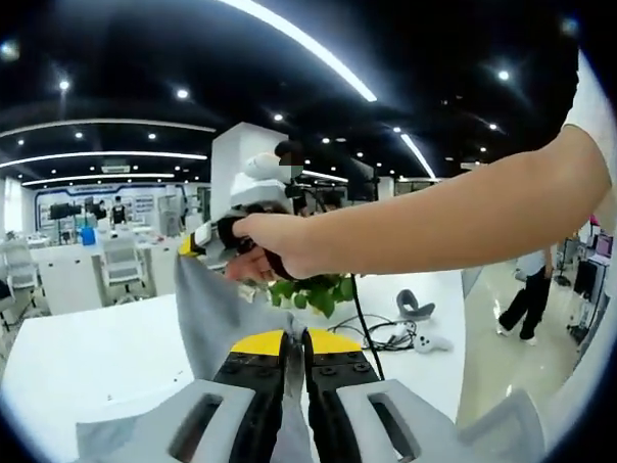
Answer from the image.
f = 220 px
Prompt: I'd like the distance from the camera to the spot at pixel (359,165).
Response: 1.9 metres

Prompt: Taking 0.3 metres as the threshold, is the potted plant @ (312,290) beyond it from the camera? True or false?
Response: True

Prompt: the spot at pixel (427,119) further than 5 metres from cam
True or false?
Response: False

